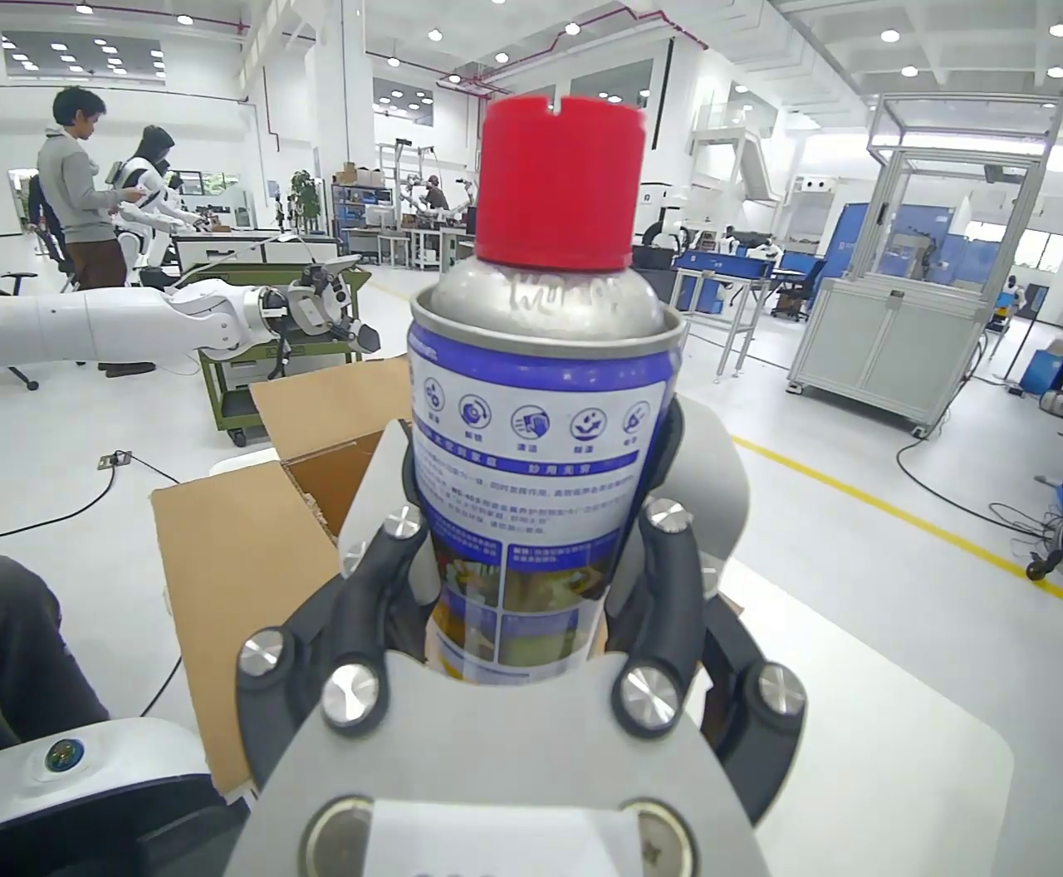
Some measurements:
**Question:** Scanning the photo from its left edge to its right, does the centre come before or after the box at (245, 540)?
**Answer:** After

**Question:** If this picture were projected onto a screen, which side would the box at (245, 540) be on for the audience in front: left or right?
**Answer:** Left

